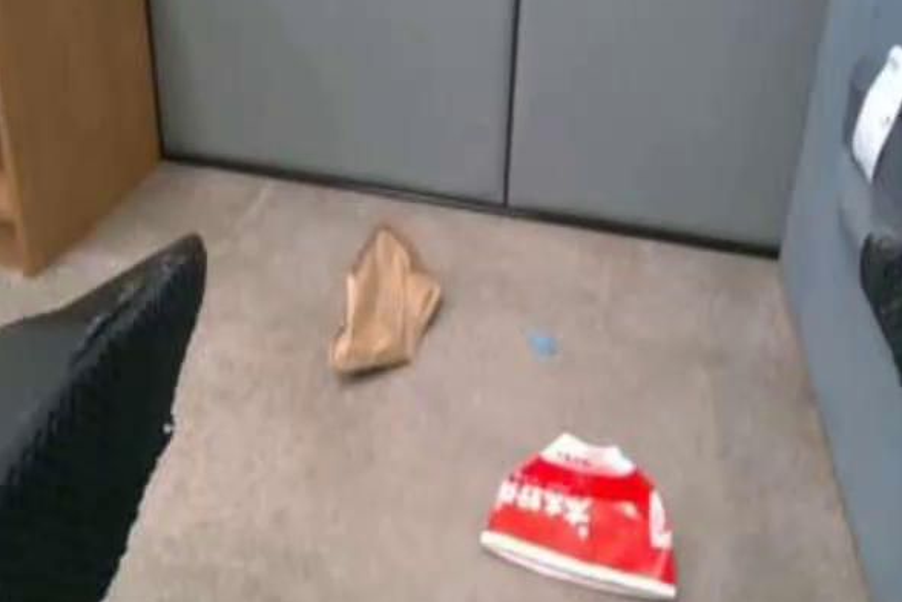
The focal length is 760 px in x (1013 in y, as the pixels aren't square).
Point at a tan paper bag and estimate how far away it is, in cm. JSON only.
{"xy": [385, 303], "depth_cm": 93.1}
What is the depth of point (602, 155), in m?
1.145
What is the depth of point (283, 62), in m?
1.182
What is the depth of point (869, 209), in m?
0.694
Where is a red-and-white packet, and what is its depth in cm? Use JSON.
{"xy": [583, 515], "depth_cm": 68.0}
